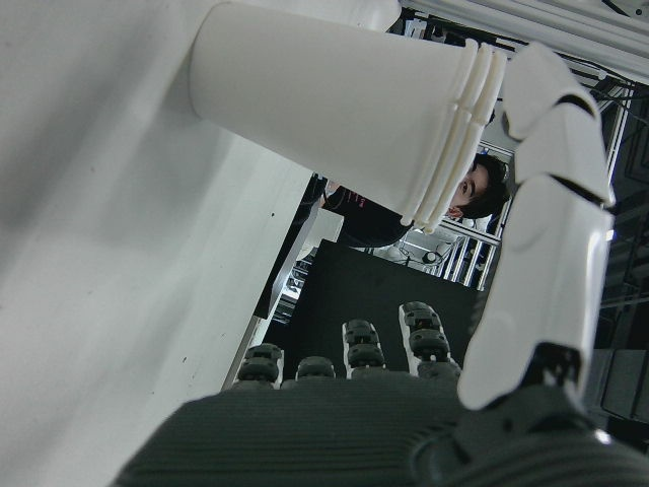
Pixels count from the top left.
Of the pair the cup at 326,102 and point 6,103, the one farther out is the cup at 326,102.
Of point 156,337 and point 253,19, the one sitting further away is point 156,337.
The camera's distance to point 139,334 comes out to 23.9 cm.
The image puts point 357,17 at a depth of 47.4 cm.
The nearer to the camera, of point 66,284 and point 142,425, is point 66,284.
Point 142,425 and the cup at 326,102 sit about 23.2 cm from each other.
